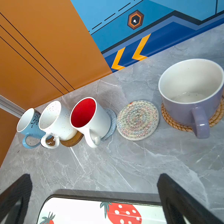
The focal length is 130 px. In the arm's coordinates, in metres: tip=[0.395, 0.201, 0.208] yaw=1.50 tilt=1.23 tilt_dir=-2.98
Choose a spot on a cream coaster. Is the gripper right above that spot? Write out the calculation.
Cream coaster: pixel (137, 120)
Going straight down, the gripper lands at: (153, 201)
Gap right in the image ≈ 0.005 m (as if seen from straight overhead; perspective puts the point's pixel left of the landing spot)
Gap up in the image ≈ 0.158 m
Image right, in the arm's axes = (cos(yaw), sin(yaw)) = (cos(1.50), sin(1.50)) = (0.071, 0.997)
Image up, in the arm's axes = (-sin(yaw), cos(yaw)) = (-0.997, 0.071)
Move = gap right × image right + gap up × image up = 0.005 × (0.071, 0.997) + 0.158 × (-0.997, 0.071) = (-0.157, 0.016) m
Goal = tip + move = (0.395, 0.201) + (-0.157, 0.016) = (0.238, 0.217) m
Distance to move = √((-0.157)² + 0.016²) = 0.158 m
Lined up (within 0.02 m)? 0.158 ≥ 0.02, so no
